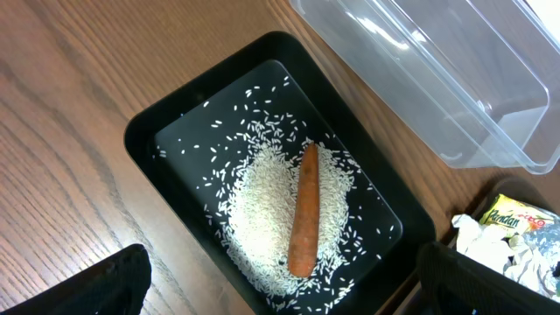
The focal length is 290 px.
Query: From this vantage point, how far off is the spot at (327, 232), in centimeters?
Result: Its depth is about 29.7 centimeters.
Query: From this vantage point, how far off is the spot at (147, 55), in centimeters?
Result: Its depth is about 28.1 centimeters.
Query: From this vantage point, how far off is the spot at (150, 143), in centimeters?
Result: Its depth is about 26.8 centimeters.
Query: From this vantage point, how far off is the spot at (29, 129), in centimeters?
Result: Its depth is about 25.0 centimeters.
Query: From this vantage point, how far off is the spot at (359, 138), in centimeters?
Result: Its depth is about 29.5 centimeters.
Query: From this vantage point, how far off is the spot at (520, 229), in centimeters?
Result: Its depth is about 33.0 centimeters.
